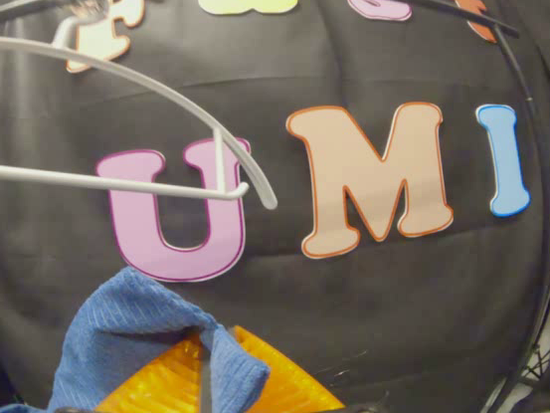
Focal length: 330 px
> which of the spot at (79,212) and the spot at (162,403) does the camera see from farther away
The spot at (79,212)
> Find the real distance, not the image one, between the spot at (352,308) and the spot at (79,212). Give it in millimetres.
~597 mm
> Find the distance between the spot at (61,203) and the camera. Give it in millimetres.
~544 mm
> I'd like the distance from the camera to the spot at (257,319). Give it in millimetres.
~579 mm
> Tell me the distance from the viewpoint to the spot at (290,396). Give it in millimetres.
~87 mm
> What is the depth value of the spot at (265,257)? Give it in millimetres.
~587 mm
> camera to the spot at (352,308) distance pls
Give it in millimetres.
~596 mm
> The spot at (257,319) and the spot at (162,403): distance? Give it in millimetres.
~532 mm
